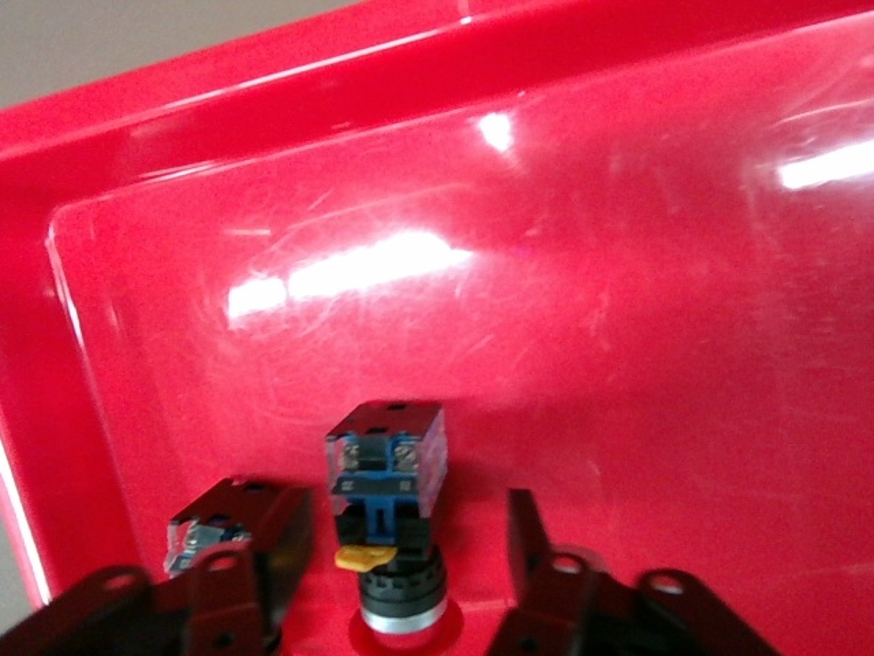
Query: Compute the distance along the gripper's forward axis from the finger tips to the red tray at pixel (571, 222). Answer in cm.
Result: 0.7
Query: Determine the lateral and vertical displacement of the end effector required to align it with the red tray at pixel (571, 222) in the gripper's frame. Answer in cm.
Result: right 5.0; up 9.6
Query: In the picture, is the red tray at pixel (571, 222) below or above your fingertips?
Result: above
